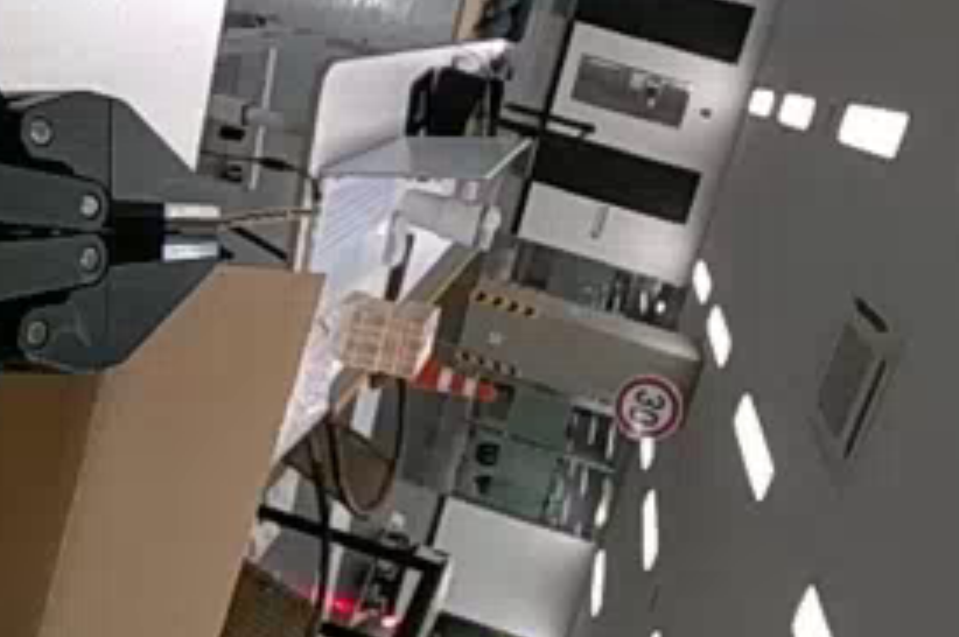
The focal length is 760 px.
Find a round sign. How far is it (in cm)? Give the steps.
Location: (649, 404)
Endpoints: (617, 407), (684, 407)
Apparent span = 684 - 617 = 67 px
Real span: about 43.8 cm
Depth = focal length * real span / apparent span = 760 * 43.8 / 67 = 496.8 cm
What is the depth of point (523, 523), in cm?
1167.3
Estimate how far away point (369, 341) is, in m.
1.284
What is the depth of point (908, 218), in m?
4.137
